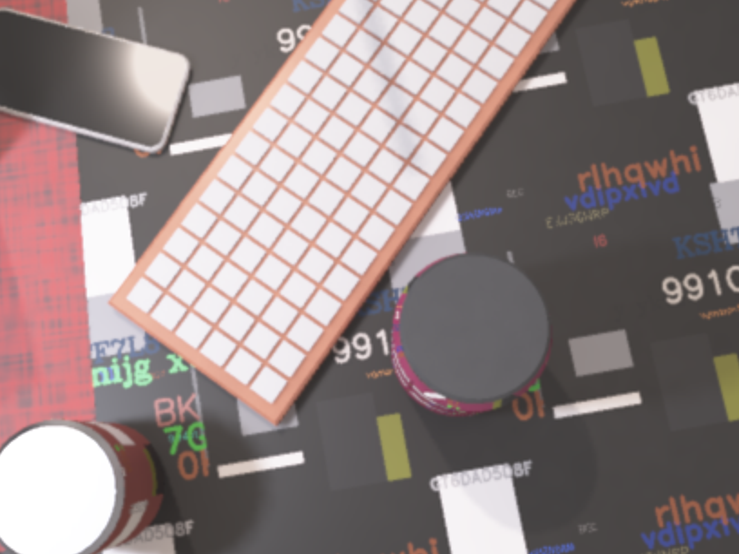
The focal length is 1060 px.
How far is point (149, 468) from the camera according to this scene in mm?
612

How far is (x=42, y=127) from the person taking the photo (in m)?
0.686

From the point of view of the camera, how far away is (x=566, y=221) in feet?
2.206

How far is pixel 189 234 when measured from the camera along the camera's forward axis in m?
0.660

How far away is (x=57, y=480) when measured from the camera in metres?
0.543

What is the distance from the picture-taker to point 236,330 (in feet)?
2.124
